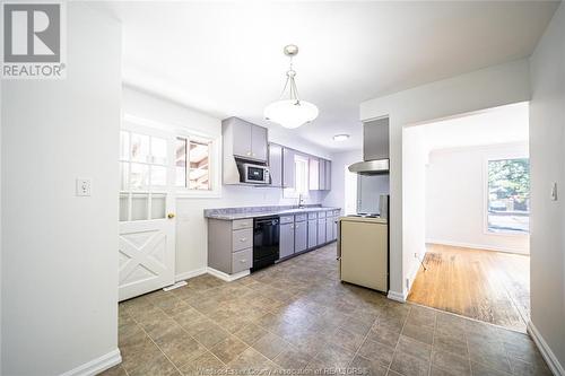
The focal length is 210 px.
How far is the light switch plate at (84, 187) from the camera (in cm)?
143.3
